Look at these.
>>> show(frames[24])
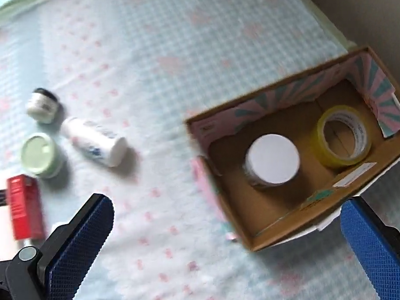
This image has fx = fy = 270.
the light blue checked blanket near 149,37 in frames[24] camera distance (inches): 18.9
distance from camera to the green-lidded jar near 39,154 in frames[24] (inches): 13.6
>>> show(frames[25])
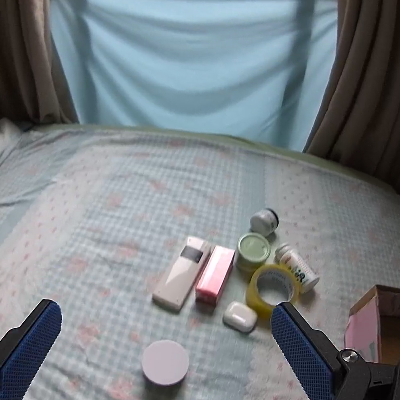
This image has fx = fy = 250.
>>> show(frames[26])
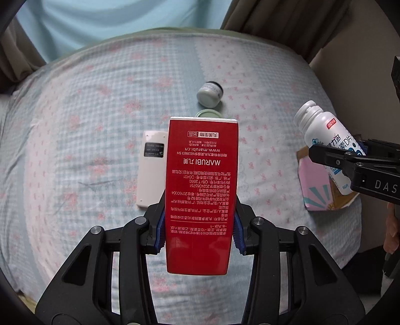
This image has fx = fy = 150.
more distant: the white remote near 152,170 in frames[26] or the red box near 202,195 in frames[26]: white remote
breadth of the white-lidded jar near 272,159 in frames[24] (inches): 3.0
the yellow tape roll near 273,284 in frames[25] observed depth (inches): 17.9
